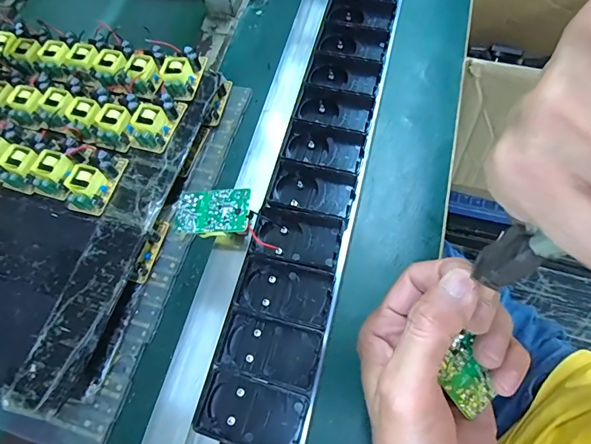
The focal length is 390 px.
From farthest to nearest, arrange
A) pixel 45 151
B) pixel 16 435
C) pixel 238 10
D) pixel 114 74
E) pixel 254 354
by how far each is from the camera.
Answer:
pixel 238 10 → pixel 114 74 → pixel 45 151 → pixel 16 435 → pixel 254 354

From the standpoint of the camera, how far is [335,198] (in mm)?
335

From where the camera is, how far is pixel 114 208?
1.214ft

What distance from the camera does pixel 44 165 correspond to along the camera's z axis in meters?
0.37

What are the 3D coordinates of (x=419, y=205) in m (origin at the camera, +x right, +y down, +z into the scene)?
(0.126, -0.017, 0.395)

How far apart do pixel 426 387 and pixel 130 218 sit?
0.30m

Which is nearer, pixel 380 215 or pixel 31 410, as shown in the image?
pixel 31 410

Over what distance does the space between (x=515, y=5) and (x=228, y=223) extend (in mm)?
855

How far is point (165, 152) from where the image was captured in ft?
1.28

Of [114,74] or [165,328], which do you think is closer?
[165,328]

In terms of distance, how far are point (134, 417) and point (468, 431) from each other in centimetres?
27.9

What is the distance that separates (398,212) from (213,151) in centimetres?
20.8

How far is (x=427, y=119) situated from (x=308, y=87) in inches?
6.10

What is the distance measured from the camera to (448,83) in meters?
0.46

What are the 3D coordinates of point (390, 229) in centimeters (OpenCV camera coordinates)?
(9.6, 0.7, 39.1)

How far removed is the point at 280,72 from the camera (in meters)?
0.39

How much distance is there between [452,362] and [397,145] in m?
0.27

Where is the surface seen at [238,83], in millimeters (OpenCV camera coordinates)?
(-69, -167, 470)

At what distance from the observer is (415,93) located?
448 millimetres

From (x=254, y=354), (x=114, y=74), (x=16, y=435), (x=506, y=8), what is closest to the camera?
(x=254, y=354)

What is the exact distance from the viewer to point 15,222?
376 millimetres

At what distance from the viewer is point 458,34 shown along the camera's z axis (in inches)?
19.78
